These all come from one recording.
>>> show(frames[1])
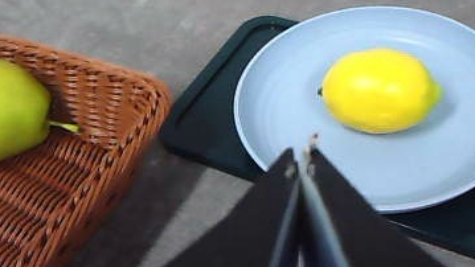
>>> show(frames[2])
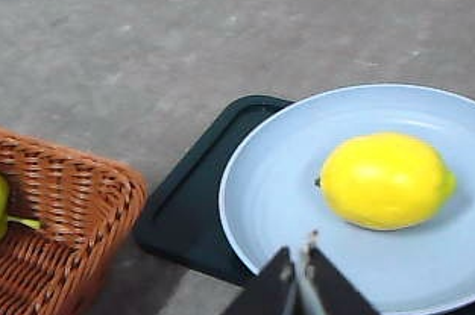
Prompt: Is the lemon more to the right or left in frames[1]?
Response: Right

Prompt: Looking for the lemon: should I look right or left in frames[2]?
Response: Right

